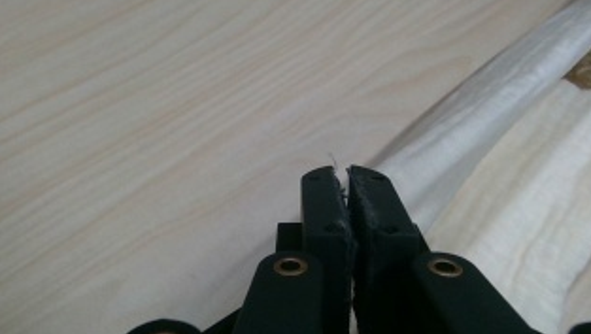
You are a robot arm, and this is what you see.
which one closer to camera, point x=446, y=89 or point x=516, y=299? Answer: Point x=516, y=299
quick q: point x=442, y=317 under 0.09 m from the cam? Reply YES or NO. Answer: YES
Now determine: point x=97, y=61 or point x=6, y=144, which is farther from the camera? Answer: Point x=97, y=61
Out of point x=61, y=36 and point x=588, y=116, which one is the farther away? Answer: Point x=61, y=36
